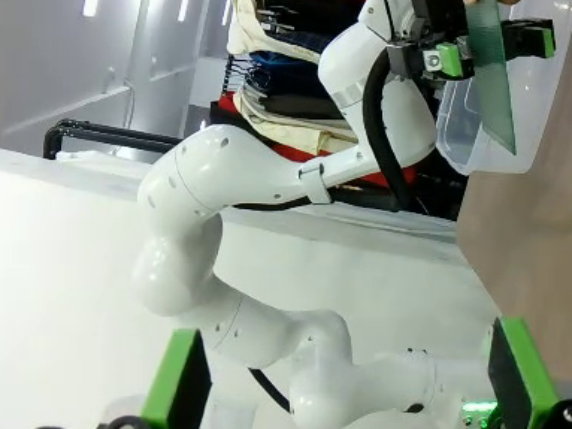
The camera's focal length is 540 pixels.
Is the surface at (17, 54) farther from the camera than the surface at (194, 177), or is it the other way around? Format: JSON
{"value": "surface at (17, 54)"}
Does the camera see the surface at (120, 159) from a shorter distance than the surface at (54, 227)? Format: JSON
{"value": false}
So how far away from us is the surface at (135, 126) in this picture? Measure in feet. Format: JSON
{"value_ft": 14.7}
